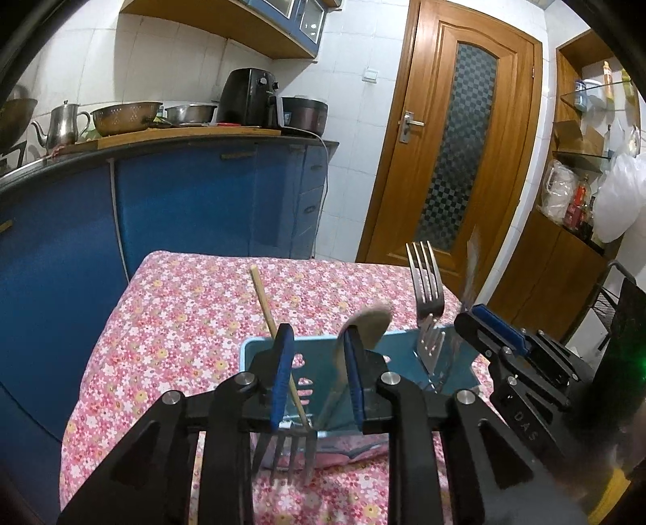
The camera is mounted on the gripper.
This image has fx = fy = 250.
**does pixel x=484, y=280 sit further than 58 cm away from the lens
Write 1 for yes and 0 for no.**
1

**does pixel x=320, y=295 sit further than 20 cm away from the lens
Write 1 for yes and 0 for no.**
1

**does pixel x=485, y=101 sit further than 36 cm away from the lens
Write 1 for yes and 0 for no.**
1

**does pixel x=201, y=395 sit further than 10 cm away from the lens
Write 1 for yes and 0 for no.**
0

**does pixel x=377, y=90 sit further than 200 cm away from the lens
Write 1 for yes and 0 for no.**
0

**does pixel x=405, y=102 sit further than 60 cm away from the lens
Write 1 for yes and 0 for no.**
1

